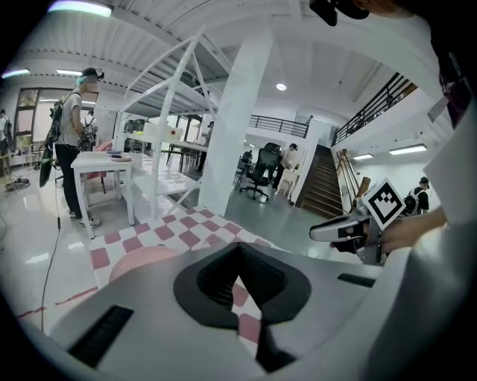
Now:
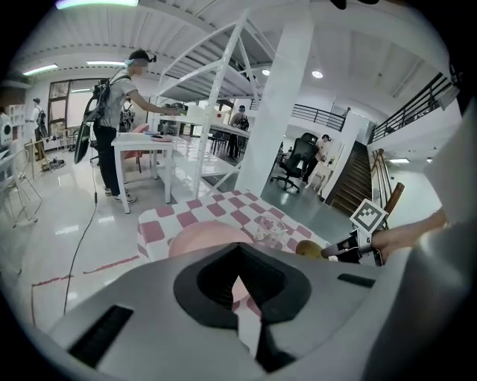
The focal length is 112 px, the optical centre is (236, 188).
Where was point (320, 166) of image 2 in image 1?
[287, 172]
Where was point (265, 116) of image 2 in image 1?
[222, 130]
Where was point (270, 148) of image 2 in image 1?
[229, 161]
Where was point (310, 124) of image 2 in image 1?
[276, 134]
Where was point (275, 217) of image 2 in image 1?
[230, 233]
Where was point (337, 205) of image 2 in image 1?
[307, 206]
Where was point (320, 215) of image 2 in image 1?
[292, 218]
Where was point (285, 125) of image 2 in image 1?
[244, 137]
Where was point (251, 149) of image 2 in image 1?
[210, 164]
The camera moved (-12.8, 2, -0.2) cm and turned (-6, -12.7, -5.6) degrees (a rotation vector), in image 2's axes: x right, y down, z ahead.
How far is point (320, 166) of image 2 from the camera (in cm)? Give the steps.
Same point in image 1: (287, 172)
Lens distortion: too large to triangulate
Depth ≈ 246.6 cm
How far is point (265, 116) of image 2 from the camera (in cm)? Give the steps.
Same point in image 1: (222, 130)
Lens distortion: too large to triangulate
Depth ≈ 83.1 cm
